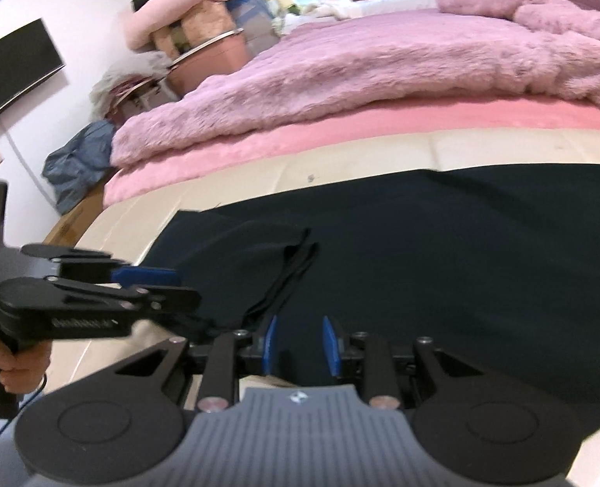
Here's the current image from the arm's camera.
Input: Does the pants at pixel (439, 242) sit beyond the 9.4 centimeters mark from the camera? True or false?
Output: True.
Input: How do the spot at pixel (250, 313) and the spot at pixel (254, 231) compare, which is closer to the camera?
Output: spot at pixel (250, 313)
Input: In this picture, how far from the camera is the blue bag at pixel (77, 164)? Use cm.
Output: 106.1
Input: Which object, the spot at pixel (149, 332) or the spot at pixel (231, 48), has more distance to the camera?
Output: spot at pixel (231, 48)
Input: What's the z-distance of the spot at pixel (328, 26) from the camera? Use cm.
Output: 147.8
